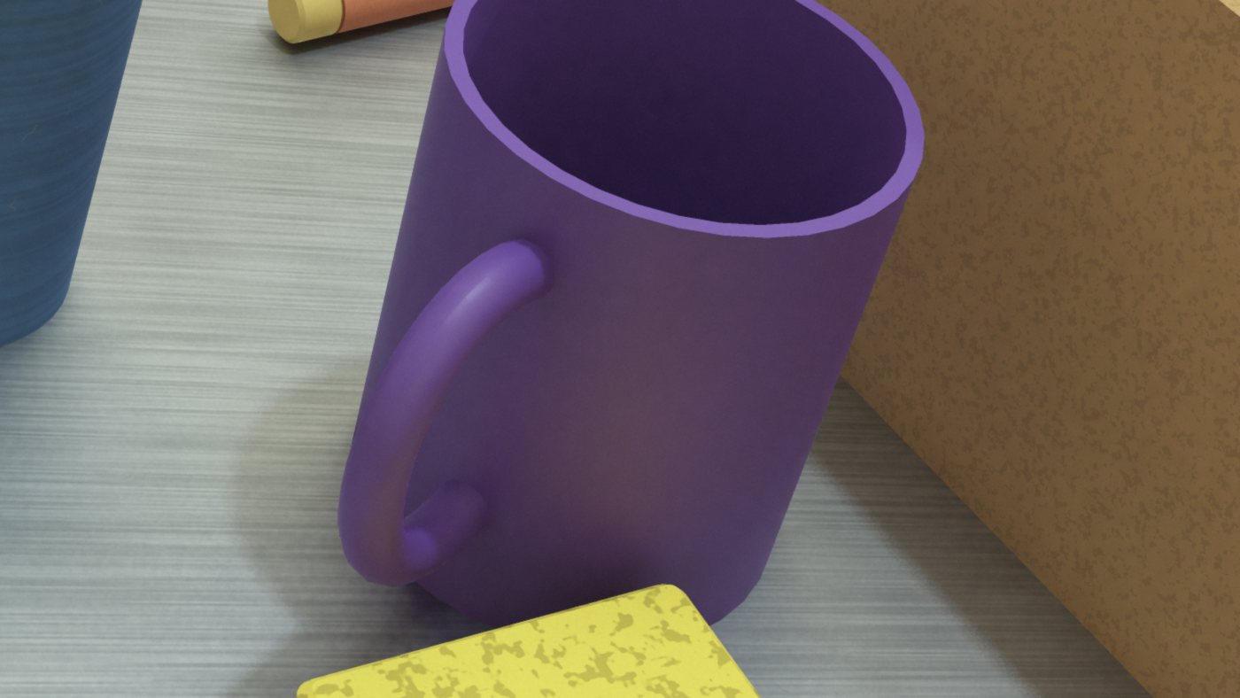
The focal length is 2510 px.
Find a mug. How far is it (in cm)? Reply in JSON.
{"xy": [617, 305], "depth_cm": 38.2}
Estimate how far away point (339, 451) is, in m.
0.45
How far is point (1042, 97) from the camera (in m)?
0.44
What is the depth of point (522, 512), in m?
0.41
